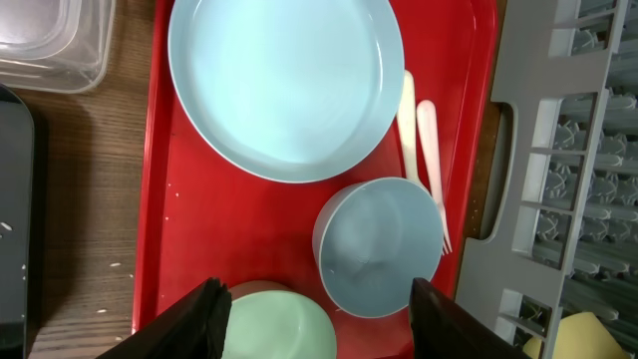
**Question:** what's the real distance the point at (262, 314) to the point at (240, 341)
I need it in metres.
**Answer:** approx. 0.028 m

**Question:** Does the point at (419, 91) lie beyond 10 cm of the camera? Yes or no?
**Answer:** yes

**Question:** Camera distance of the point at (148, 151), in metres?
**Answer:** approx. 0.220 m

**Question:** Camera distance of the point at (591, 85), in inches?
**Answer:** approx. 10.5 in

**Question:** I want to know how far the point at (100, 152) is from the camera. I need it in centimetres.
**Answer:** approx. 22.4 cm

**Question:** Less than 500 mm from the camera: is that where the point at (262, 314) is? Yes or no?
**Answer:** yes

